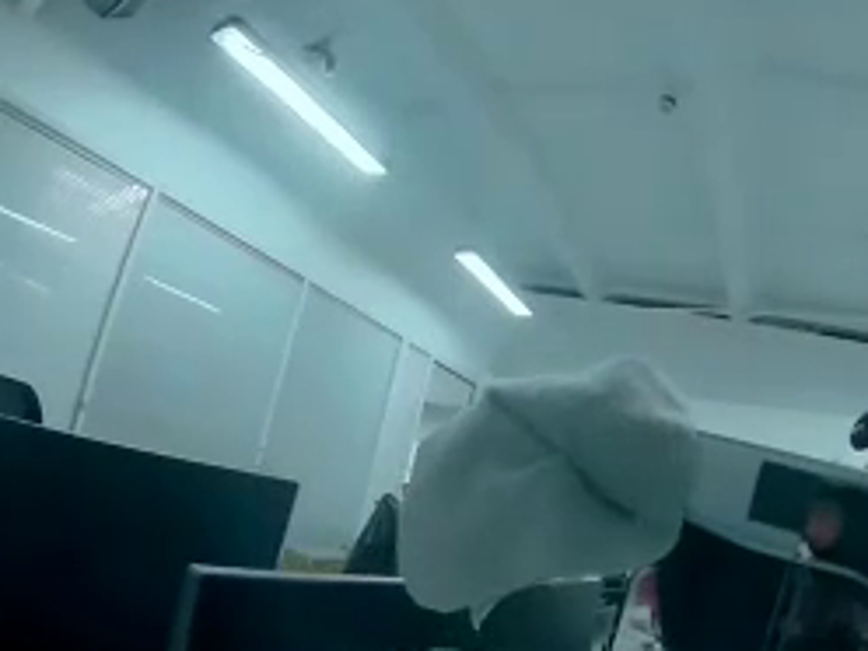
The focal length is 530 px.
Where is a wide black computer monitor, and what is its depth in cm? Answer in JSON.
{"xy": [68, 544], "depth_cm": 41.1}
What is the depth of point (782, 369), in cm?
428.5
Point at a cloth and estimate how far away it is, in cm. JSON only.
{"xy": [551, 481], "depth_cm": 18.7}
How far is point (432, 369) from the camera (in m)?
4.86
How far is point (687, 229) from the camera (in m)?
3.84
